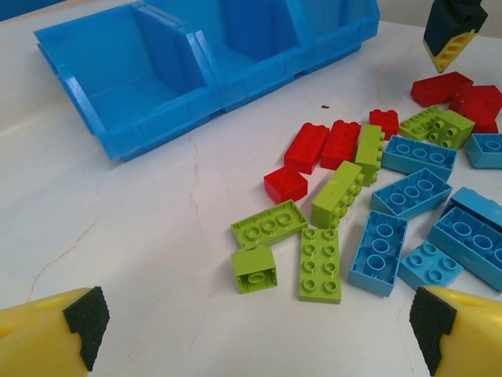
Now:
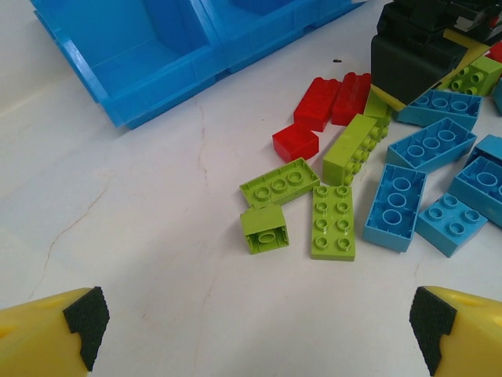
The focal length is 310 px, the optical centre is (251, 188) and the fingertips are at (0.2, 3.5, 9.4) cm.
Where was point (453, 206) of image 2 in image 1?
[432, 254]
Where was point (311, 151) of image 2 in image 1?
[299, 194]
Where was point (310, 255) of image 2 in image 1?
[298, 297]
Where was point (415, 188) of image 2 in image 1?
[397, 235]
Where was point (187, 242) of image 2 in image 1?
[177, 279]
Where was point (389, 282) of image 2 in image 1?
[373, 326]
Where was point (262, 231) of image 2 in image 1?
[252, 272]
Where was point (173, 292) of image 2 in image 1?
[161, 331]
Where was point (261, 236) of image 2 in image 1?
[251, 277]
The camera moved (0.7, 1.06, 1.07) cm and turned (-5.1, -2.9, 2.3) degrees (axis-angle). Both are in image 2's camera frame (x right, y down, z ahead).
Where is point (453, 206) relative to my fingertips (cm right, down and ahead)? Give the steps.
In image 1: (432, 254)
Lens distortion: small
Without the rotation = (432, 254) rotated by (5.1, 2.9, -2.3) degrees = (453, 220)
Disparity in y = 220 - 206 = 14 px
Pixels from centre = 220 - 188 = 32 px
Depth = (focal length * move down - pixels from centre * move ahead) / disparity = (310 * 1.06 - 32 * 1.07) / 14 = (328.6 - 34.24) / 14 = 294.36 / 14 = 21.0 cm
Right of the camera: about 13.9 cm
Down from the camera: about 1.3 cm
From the fingertips = (right, down, depth) - fingertips = (13.9, 1.3, 21.0) - (0.2, 3.5, 9.4) = (13.7, -2.2, 11.6) cm
Is that point where the fingertips would close? no
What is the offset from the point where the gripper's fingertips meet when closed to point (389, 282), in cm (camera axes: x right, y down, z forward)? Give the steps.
In image 1: (373, 326)
Lens distortion: small
Without the rotation = (373, 326) rotated by (5.1, 2.9, -2.3) degrees = (392, 292)
Disparity in y = 292 - 282 = 10 px
Pixels from centre = 292 - 188 = 104 px
Depth = (focal length * move down - pixels from centre * move ahead) / disparity = (310 * 1.06 - 104 * 1.07) / 10 = (328.6 - 111.28) / 10 = 217.32 / 10 = 21.7 cm
Right of the camera = (x - centre x) * depth / focal length = (389 - 251) * 21.7 / 310 = 9.7 cm
Down from the camera = (y - centre y) * depth / focal length = (282 - 188) * 21.7 / 310 = 6.6 cm
From the fingertips = (right, down, depth) - fingertips = (9.7, 6.6, 21.7) - (0.2, 3.5, 9.4) = (9.5, 3.1, 12.3) cm
Is that point where the fingertips would close? no
